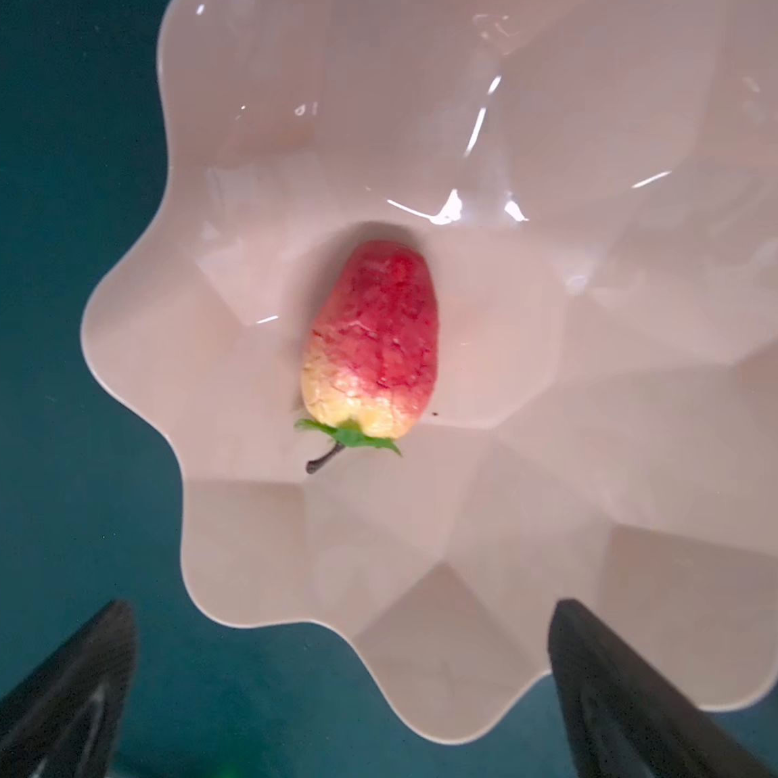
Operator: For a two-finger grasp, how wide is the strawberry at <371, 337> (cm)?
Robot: The strawberry at <371, 337>: about 4.7 centimetres.
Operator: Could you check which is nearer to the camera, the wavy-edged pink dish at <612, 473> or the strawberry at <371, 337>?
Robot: It looks like the strawberry is nearer.
